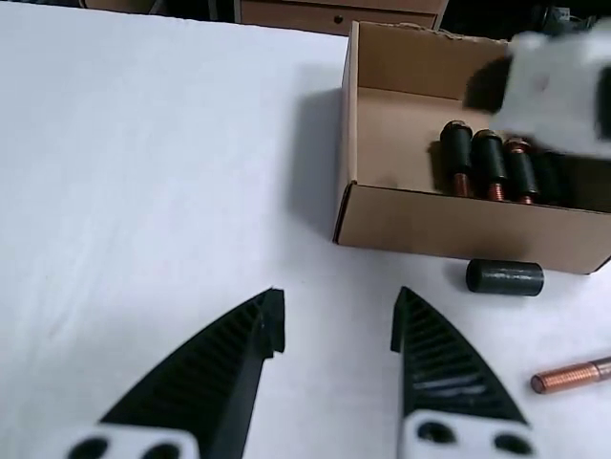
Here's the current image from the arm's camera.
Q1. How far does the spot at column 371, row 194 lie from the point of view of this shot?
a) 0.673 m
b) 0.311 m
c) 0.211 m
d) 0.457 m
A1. c

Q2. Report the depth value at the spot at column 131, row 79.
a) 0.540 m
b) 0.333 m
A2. b

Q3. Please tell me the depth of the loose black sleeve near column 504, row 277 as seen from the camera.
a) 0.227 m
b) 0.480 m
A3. a

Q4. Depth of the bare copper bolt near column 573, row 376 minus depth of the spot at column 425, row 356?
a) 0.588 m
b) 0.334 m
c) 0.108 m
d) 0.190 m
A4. c

